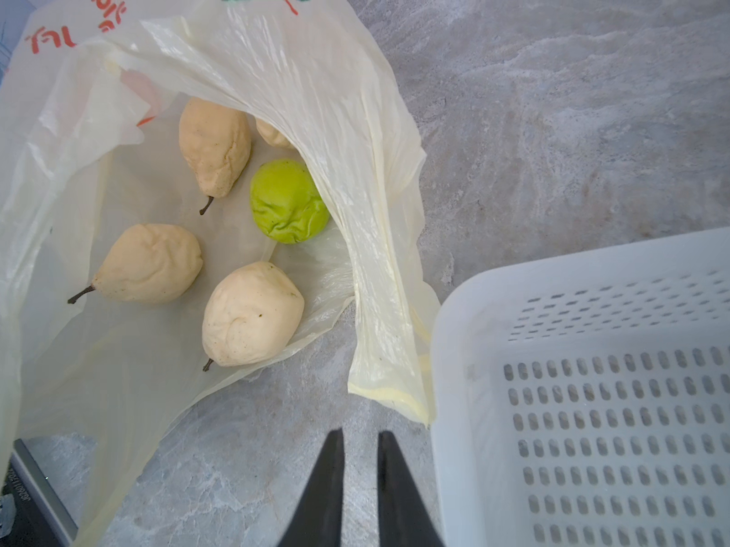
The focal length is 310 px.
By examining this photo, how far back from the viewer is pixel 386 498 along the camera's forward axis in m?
0.077

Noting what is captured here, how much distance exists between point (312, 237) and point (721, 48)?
0.356 meters

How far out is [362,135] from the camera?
0.153 m

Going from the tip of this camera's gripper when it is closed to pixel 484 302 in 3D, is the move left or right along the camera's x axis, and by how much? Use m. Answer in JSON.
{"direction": "right", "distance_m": 0.062}

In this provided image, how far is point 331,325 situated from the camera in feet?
0.891

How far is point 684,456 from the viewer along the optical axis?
0.200 meters

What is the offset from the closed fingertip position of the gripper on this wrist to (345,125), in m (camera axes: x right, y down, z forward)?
(-0.010, -0.120, 0.058)

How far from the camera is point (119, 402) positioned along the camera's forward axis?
1.028ft

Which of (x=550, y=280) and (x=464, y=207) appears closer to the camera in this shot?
(x=550, y=280)

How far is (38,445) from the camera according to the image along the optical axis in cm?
33.1

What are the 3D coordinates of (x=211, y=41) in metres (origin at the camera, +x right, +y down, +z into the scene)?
(-0.074, -0.104, 0.148)

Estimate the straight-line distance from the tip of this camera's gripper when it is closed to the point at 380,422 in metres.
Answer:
0.166

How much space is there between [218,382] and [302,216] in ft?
0.550

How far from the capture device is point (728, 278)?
167 millimetres

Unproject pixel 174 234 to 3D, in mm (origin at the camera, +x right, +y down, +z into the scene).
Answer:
(-179, -34, 289)

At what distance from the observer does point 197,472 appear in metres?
0.278

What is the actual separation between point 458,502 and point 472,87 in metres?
0.304

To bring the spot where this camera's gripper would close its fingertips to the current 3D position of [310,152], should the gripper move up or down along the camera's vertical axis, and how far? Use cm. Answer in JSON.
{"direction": "up", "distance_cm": 10.6}

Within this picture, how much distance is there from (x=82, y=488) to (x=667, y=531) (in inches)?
19.27

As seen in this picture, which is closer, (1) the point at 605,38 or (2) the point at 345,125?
(2) the point at 345,125

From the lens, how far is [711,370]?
0.204 meters

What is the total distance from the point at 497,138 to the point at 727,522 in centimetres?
28.8

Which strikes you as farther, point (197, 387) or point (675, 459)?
point (197, 387)

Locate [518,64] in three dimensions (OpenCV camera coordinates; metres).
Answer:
(0.140, -0.178, 0.280)

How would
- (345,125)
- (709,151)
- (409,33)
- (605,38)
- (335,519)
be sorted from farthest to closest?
(409,33), (605,38), (709,151), (345,125), (335,519)

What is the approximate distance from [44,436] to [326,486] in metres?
0.441

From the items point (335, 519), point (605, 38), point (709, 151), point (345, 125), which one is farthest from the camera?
point (605, 38)
